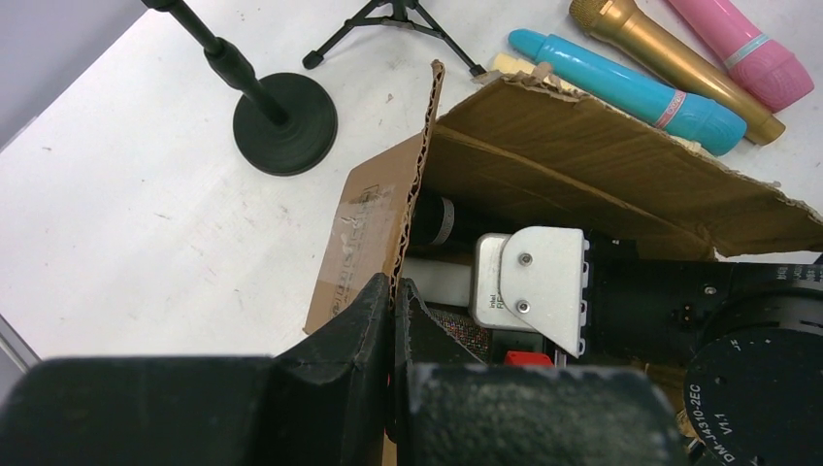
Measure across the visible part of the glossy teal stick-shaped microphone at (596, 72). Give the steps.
Real size ≈ 23.6 cm
Edges: (511, 32), (740, 140)
Size in pixels = √((740 − 511)² + (140 − 32)²) = 253 px
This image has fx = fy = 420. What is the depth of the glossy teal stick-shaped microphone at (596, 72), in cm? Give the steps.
Distance = focal length × real size ÷ size in pixels = 420 × 23.6 ÷ 253 = 39.2 cm
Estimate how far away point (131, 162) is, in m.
0.452
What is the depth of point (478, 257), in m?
0.183
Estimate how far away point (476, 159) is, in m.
0.215
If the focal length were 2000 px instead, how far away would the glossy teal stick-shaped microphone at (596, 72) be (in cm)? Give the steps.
Distance = focal length × real size ÷ size in pixels = 2000 × 23.6 ÷ 253 = 186.6 cm
